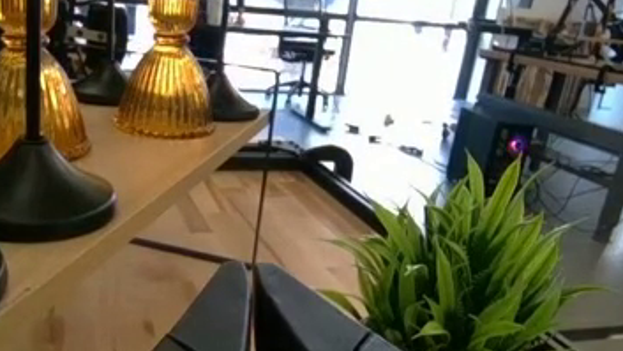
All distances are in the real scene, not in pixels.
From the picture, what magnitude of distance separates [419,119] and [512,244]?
16.125 ft

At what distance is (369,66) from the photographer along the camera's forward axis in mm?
5322

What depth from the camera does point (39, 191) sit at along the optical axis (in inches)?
8.17

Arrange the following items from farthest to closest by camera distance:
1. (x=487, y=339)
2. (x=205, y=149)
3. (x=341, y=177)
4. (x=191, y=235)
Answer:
(x=341, y=177) > (x=191, y=235) > (x=205, y=149) > (x=487, y=339)

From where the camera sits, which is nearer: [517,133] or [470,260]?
[470,260]

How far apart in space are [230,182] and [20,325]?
59.7 centimetres

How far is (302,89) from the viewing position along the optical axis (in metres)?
5.453

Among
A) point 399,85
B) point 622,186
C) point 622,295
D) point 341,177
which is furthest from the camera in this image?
point 399,85

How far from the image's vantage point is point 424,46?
5.088 m

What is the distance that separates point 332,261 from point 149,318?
0.674 feet

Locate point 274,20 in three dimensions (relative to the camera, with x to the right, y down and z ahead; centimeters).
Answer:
(-34.2, -136.6, 515.6)

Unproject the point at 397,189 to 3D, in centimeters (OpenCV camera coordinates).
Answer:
(51.4, 9.0, 372.4)

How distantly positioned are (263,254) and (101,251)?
13.83 inches

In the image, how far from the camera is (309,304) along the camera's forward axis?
3.45 inches

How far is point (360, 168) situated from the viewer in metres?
4.084

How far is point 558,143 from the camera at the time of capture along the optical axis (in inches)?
149.51

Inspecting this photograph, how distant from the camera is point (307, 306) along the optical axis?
0.087m

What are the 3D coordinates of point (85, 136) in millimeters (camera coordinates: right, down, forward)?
(-130, -23, 317)

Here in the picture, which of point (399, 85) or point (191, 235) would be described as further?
point (399, 85)

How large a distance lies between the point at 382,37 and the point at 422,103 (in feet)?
2.171

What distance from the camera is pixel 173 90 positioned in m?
0.365

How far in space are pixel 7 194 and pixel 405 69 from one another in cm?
513.5

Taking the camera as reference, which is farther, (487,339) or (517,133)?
(517,133)
